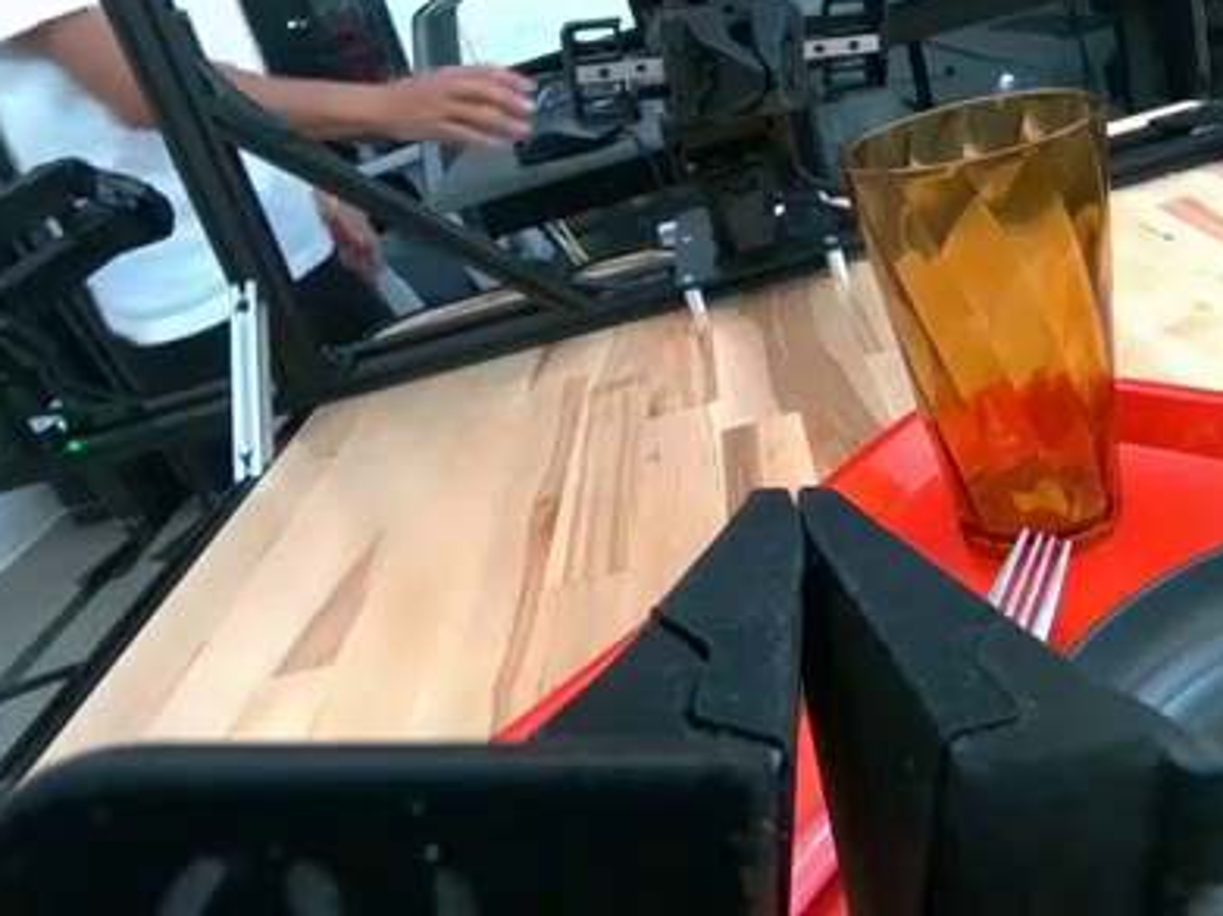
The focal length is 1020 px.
Q: Is the cup more than 10 cm wide, edge to edge?
(A) Yes
(B) No
A: B
Q: At what distance from the camera does the fork at column 1033, row 576 appear?
(A) 19.1 cm
(B) 34.9 cm
A: B
Q: Compute the depth of the cup in camera coordinates.
(A) 6.1 cm
(B) 10.5 cm
(C) 18.1 cm
(D) 31.3 cm
A: D
Q: If you measured straight from the cup at column 977, row 179 to the fork at column 1033, row 576 with a ruler, what would you get?
(A) 13.9 cm
(B) 8.0 cm
(C) 4.6 cm
A: A
Q: How long is the cup please?
(A) 16.7 cm
(B) 25.7 cm
A: A
